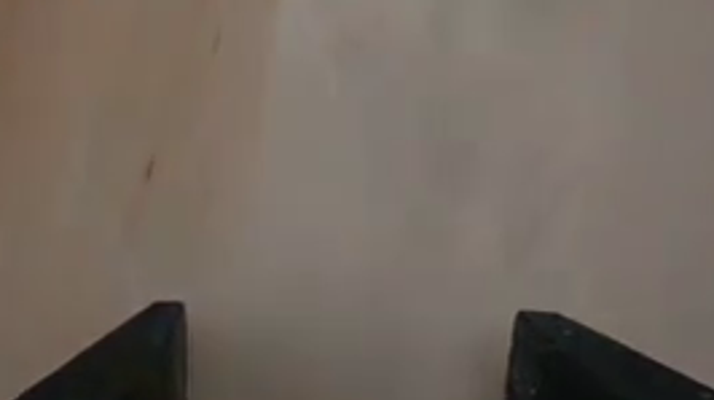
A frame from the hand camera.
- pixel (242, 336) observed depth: 4.3 inches
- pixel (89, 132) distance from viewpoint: 4.4 inches
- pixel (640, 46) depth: 4.9 inches
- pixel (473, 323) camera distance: 4.4 inches
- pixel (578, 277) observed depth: 4.5 inches
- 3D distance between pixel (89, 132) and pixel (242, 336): 1.3 inches
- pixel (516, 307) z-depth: 4.5 inches
